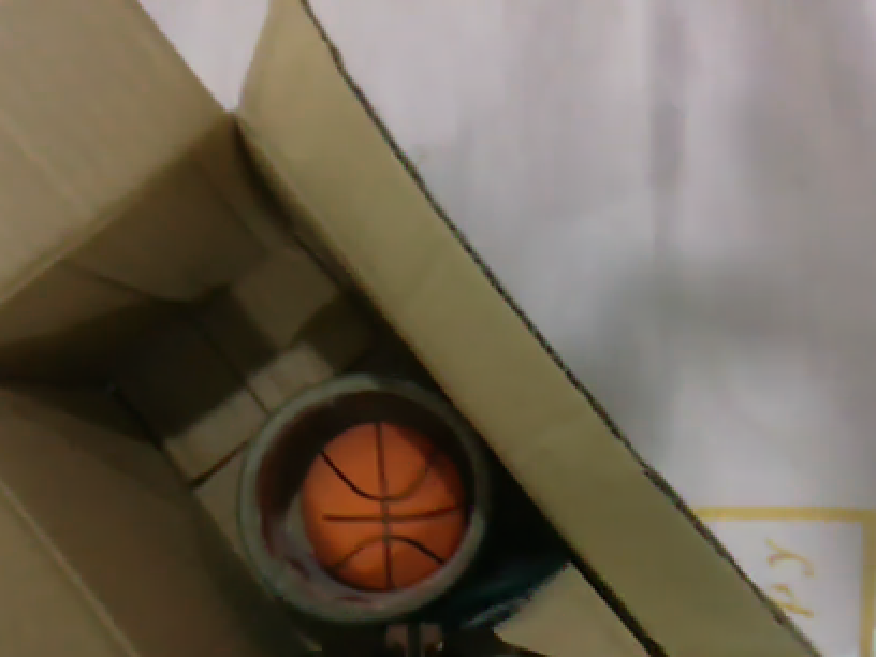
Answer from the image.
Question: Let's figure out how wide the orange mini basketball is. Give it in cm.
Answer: Somewhere near 5.5 centimetres.

